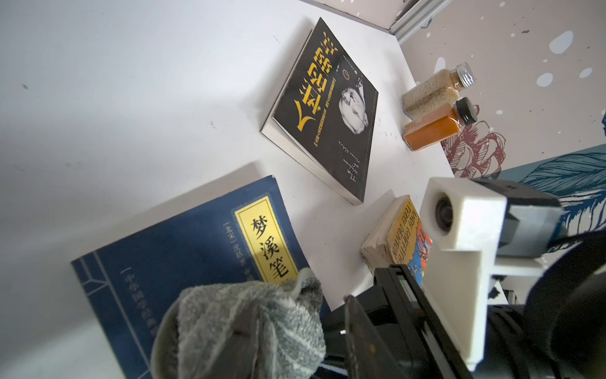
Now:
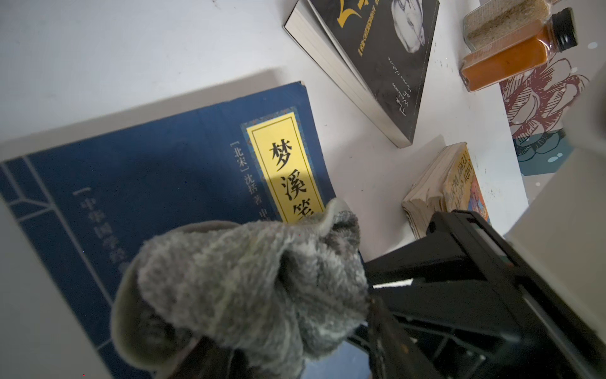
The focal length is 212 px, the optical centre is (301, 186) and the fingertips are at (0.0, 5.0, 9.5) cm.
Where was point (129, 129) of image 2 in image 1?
[156, 223]
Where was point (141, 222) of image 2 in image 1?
[162, 287]
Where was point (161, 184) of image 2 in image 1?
[175, 259]
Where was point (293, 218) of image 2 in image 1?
[270, 273]
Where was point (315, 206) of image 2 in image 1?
[287, 262]
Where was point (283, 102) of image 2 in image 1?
[260, 190]
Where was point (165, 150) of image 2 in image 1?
[179, 235]
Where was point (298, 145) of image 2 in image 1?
[272, 218]
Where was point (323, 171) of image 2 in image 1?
[291, 234]
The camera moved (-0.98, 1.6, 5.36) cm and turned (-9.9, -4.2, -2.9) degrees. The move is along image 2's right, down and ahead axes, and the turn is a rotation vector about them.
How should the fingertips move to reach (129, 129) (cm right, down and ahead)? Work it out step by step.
Match in image 1: (156, 223)
Lens distortion: small
Without the rotation = (156, 223) rotated by (9.9, 4.2, 2.9) degrees = (179, 179)
Shift in x = 179 - 129 = 50 px
Pixels from centre = 179 - 301 = -122 px
Depth = (focal length * move right - pixels from centre * move ahead) / shift = (212 * (-0.98) - (-122) * 5.36) / 50 = (-207.76 - (-653.92)) / 50 = 446.16 / 50 = 8.9 cm
Right of the camera ~ -7.3 cm
Down from the camera ~ -2.2 cm
Offset = (right, down, depth) - fingertips = (-7.3, -2.2, 8.9) - (0.0, 5.0, 9.5) = (-7.3, -7.2, -0.6) cm
Is that point where the fingertips would close? no
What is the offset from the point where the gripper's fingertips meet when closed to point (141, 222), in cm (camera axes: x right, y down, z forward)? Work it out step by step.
Match in image 1: (162, 287)
Lens distortion: small
Without the rotation = (162, 287) rotated by (9.9, 4.2, 2.9) degrees = (187, 236)
Shift in x = 187 - 141 = 46 px
Pixels from centre = 187 - 301 = -114 px
Depth = (focal length * move right - pixels from centre * move ahead) / shift = (212 * (-0.98) - (-114) * 5.36) / 46 = (-207.76 - (-611.04)) / 46 = 403.28 / 46 = 8.8 cm
Right of the camera = (x - centre x) * depth / focal length = (141 - 301) * 8.8 / 212 = -6.6 cm
Down from the camera = (y - centre y) * depth / focal length = (222 - 186) * 8.8 / 212 = 1.5 cm
Offset = (right, down, depth) - fingertips = (-6.6, 1.5, 8.8) - (0.0, 5.0, 9.5) = (-6.6, -3.5, -0.7) cm
Is that point where the fingertips would close? no
